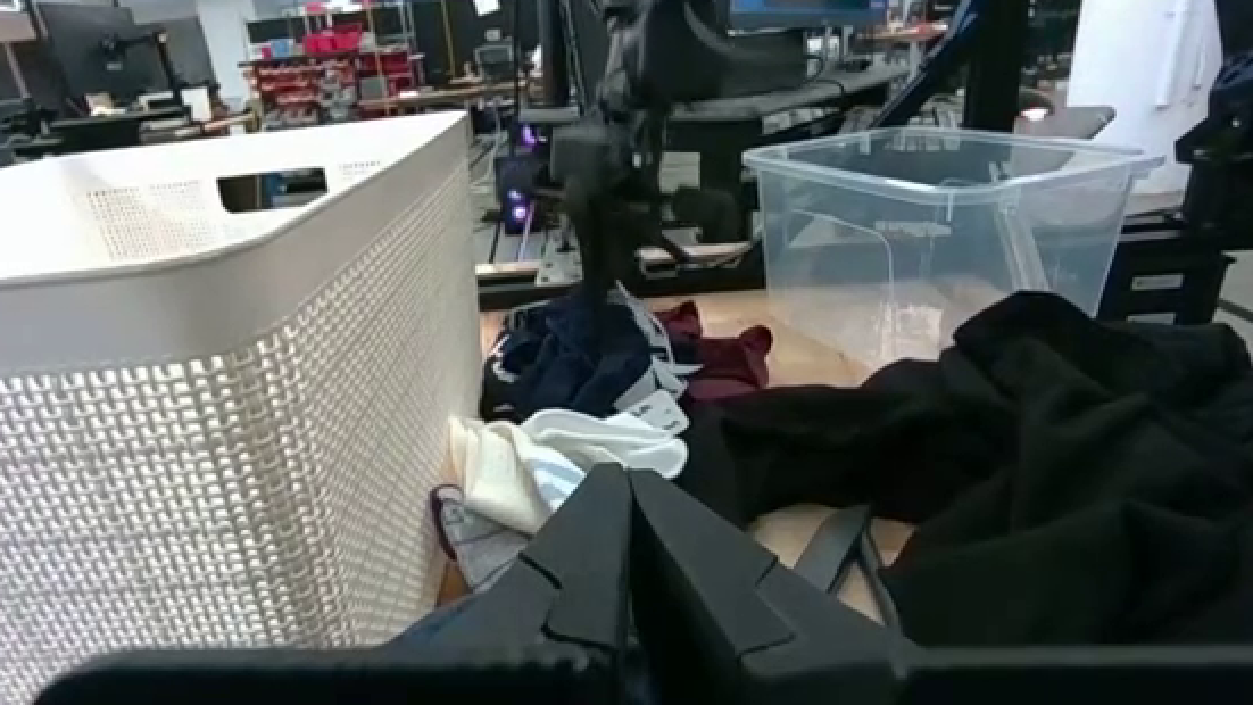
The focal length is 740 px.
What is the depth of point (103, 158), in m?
0.50
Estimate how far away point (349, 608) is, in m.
0.24
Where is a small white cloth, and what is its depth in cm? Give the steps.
Position in the image: (524, 465)
Endpoints: (461, 479), (685, 457)
Size in pixels = sqrt((685 - 461)**2 + (479 - 457)**2) = 225 px
Physical size ~ 11.0 cm
Distance from the camera = focal length * physical size / size in pixels = 740 * 11.0 / 225 = 36.2 cm
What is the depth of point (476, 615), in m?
0.06
